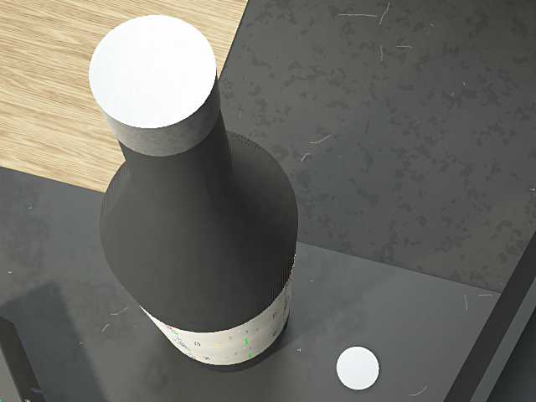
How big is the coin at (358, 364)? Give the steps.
Actual span ≈ 2.5 cm
Edges: (358, 347), (358, 389)
Span in the image = 389 - 347 = 42 px
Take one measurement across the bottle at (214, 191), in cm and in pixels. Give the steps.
Actual span ≈ 7.1 cm
Edges: (103, 199), (292, 187)
Span in the image = sqrt((292 - 103)^2 + (199 - 187)^2) = 189 px
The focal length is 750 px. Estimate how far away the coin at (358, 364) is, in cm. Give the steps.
Depth = focal length * actual span / span in the image = 750 * 2.5 / 42 = 44.6 cm
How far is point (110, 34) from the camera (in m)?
0.18
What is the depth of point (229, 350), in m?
0.36
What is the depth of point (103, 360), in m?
0.45
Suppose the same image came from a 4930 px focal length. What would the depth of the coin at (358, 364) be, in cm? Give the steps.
Depth = focal length * actual span / span in the image = 4930 * 2.5 / 42 = 293.5 cm
